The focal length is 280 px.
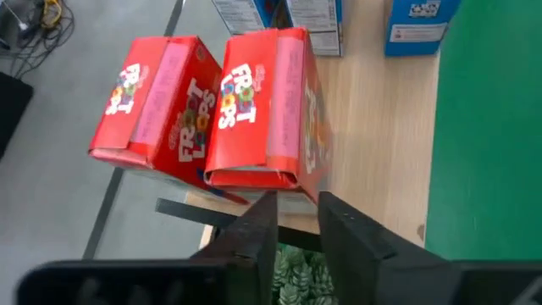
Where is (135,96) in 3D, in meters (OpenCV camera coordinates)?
(-0.067, -0.029, 0.132)

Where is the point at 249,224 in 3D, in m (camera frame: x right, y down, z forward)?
(-0.007, 0.019, 0.075)

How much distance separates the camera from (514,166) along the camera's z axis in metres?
0.31

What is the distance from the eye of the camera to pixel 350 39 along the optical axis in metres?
0.25

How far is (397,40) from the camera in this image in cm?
21.4

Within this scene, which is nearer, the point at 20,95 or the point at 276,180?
the point at 276,180

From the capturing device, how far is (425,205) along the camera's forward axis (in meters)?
0.20

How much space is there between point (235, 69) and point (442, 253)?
317mm

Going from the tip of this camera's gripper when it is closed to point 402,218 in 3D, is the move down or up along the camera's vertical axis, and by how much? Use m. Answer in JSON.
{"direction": "down", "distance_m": 0.027}

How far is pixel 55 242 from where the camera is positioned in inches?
58.52

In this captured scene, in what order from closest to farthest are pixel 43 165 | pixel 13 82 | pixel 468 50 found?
pixel 468 50 → pixel 43 165 → pixel 13 82

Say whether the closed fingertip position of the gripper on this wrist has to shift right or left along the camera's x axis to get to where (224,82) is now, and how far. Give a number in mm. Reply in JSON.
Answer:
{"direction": "left", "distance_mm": 31}

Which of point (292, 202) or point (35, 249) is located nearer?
point (292, 202)

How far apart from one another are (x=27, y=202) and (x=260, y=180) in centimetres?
213.9

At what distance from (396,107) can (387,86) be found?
2.0 centimetres

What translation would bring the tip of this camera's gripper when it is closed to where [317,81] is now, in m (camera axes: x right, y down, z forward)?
(0.013, -0.058, 0.035)

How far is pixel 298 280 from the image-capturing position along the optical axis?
0.727 ft

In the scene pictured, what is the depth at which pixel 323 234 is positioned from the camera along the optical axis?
9.4 cm

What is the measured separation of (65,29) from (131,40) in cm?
70.8

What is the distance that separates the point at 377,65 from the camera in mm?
239

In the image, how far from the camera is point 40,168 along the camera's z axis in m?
1.69

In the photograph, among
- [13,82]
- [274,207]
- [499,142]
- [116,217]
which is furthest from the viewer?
[13,82]

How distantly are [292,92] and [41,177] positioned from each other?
6.954ft

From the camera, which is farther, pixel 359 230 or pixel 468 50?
pixel 468 50

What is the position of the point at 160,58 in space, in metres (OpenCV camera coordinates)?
(-0.056, -0.048, 0.136)

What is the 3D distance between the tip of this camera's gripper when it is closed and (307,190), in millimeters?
13

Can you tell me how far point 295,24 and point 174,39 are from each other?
0.377ft
